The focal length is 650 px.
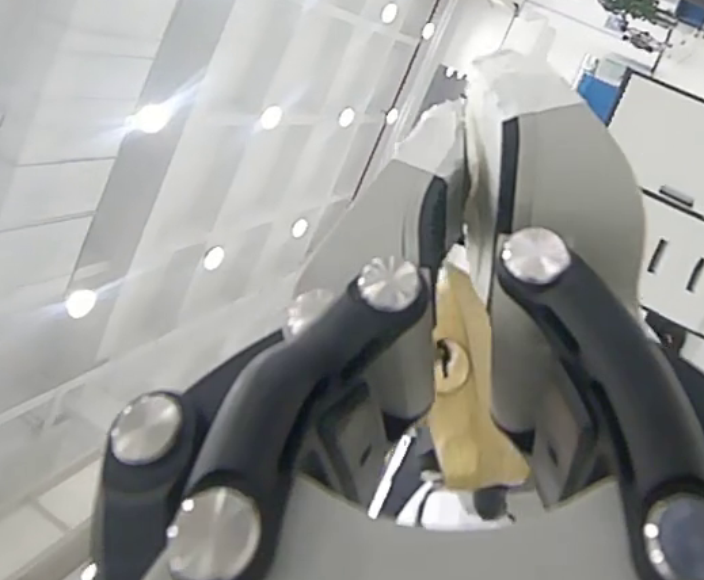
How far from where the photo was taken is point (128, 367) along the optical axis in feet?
19.05

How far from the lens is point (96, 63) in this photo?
3752 mm

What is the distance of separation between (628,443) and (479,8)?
7.30 meters

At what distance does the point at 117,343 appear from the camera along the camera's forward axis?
5.58m

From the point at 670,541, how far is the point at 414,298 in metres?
0.04

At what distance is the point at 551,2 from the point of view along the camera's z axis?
20.468 feet

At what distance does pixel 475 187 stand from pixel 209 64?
4.78 m

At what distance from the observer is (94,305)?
199.18 inches

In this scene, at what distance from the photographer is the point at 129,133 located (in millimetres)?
4451

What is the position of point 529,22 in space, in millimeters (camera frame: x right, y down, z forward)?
(1888, -2764, 6335)

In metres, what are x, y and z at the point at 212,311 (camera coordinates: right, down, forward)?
(-1.258, 0.169, 6.405)

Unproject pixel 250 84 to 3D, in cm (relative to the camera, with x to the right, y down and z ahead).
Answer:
(-81.0, -160.0, 506.3)

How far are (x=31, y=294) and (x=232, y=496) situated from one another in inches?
191.51

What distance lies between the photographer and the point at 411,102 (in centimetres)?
710.9

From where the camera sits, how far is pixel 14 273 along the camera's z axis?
14.034ft

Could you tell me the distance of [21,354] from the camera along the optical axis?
15.711ft
